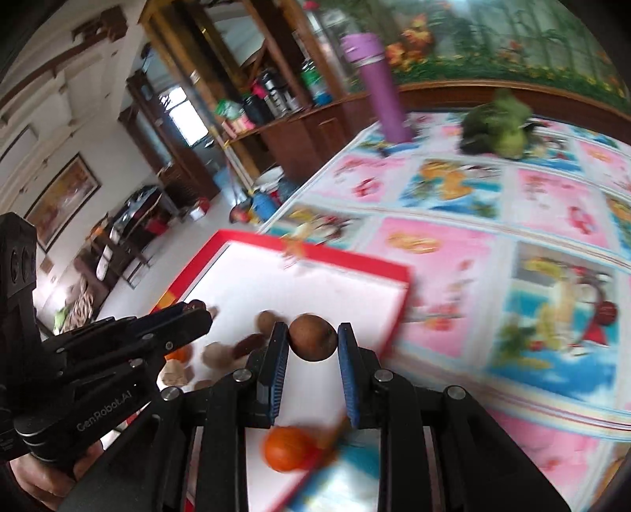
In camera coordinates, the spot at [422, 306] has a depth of 0.18 meters.
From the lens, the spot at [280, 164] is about 1.65 meters away.
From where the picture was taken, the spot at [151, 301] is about 2.06 meters away.
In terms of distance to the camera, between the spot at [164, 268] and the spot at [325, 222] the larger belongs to the spot at [164, 268].
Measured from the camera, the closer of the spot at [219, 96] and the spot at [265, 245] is the spot at [265, 245].
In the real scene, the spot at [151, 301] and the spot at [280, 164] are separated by 1.84 meters, point to point.
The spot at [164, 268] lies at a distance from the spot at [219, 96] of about 1.93 meters.
